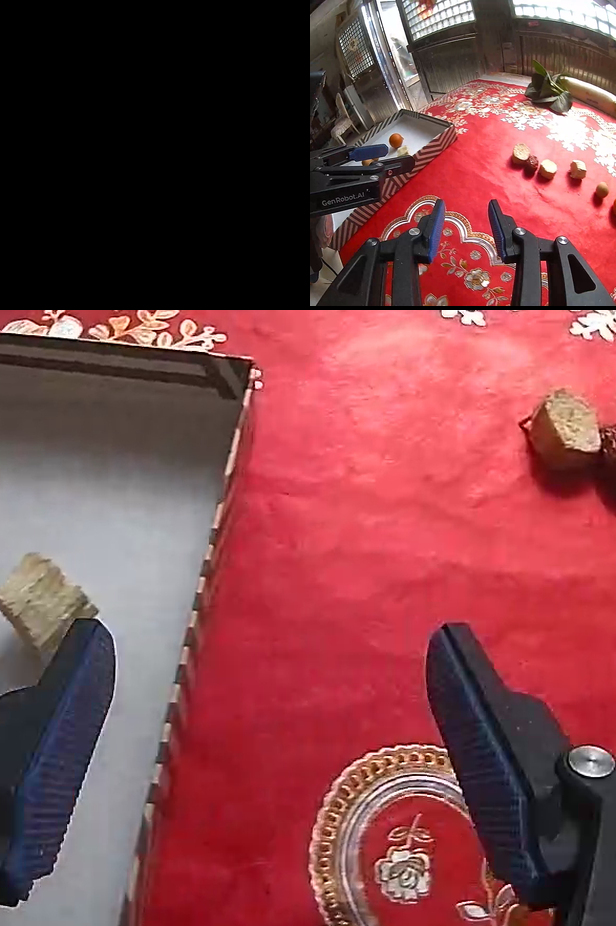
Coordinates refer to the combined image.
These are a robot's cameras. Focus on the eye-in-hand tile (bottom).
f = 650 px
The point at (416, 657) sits 20.6 centimeters from the camera.
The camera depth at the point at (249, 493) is 22.8 centimeters.
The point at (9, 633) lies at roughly 19.3 centimeters from the camera.
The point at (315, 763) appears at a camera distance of 18.8 centimeters.
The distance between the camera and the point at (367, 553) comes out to 22.1 centimeters.
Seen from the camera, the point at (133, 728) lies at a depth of 18.5 centimeters.
